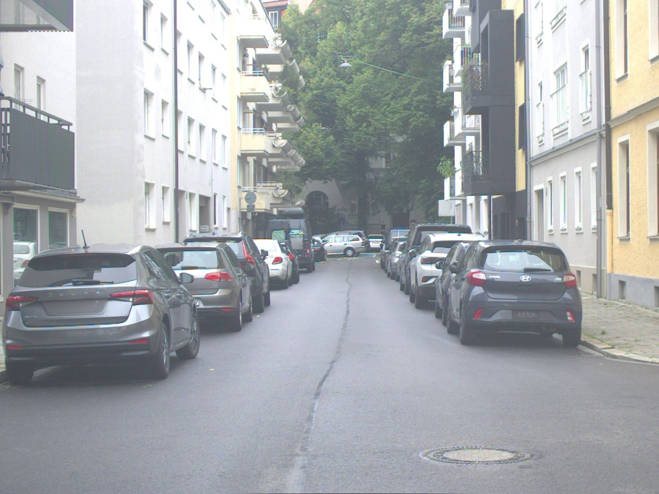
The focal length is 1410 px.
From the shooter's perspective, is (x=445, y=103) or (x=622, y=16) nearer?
(x=622, y=16)

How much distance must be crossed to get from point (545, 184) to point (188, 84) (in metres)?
13.5

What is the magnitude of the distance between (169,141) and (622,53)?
61.4 ft

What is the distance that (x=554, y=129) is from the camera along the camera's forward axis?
40.6m

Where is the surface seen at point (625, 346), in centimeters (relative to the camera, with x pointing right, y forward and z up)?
(410, 1949, -137)

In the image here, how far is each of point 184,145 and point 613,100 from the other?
20.3 metres

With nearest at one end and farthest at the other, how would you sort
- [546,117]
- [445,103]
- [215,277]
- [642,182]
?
[215,277] < [642,182] < [546,117] < [445,103]

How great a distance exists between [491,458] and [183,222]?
3933 cm

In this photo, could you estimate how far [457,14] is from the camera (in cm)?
6800

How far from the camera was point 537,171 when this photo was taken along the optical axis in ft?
148

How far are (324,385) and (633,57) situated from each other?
58.1 feet

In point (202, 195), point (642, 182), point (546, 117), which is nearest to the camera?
point (642, 182)

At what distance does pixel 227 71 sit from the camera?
204 feet

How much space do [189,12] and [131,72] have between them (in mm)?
9743

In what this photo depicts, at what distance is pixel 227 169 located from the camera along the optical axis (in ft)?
196

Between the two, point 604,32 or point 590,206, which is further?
point 590,206

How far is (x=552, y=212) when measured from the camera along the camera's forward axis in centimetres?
4262

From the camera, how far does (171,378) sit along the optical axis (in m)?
15.1

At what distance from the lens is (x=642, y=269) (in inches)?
1128

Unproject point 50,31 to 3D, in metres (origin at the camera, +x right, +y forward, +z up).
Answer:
(-4.83, 24.43, 3.70)

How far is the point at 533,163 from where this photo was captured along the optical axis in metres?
45.9

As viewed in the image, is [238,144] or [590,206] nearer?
[590,206]

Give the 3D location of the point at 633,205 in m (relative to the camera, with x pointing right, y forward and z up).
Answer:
(6.41, 29.68, 0.87)
